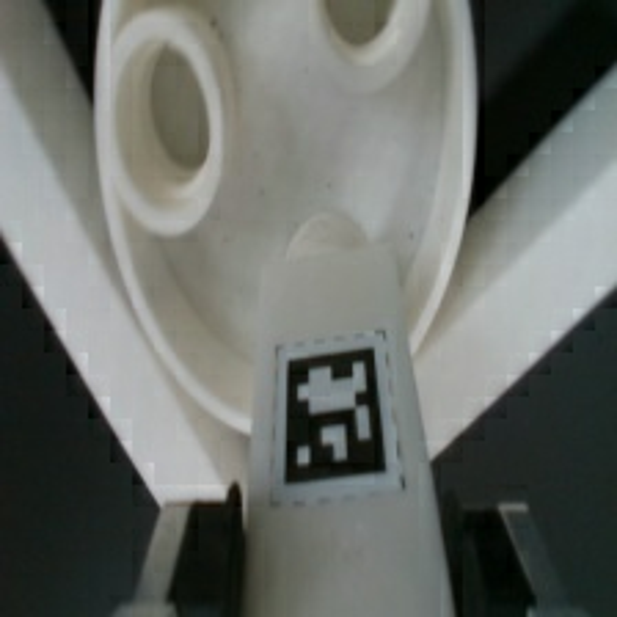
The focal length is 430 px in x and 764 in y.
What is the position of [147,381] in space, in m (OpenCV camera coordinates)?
(-0.052, 0.014, 0.136)

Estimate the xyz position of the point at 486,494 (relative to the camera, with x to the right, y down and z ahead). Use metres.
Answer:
(0.071, 0.044, 0.179)

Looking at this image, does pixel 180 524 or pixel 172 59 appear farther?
pixel 172 59

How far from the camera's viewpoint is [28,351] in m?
0.167

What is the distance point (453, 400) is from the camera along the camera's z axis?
0.136 m

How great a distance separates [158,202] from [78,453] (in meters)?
0.090

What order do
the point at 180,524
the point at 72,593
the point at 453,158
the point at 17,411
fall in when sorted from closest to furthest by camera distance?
the point at 180,524
the point at 453,158
the point at 17,411
the point at 72,593

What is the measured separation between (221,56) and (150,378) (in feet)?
0.195

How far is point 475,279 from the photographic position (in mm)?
135

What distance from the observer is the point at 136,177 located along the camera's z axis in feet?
0.397

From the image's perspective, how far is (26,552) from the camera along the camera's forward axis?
0.189 meters

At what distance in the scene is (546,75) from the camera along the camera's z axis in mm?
141

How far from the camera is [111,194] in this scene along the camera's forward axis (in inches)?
4.75

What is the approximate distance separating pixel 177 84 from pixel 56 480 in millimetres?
111

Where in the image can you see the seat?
[276,249]

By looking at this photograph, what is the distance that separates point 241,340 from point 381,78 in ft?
0.228

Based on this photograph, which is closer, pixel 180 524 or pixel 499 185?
pixel 180 524

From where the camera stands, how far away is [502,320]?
129 millimetres
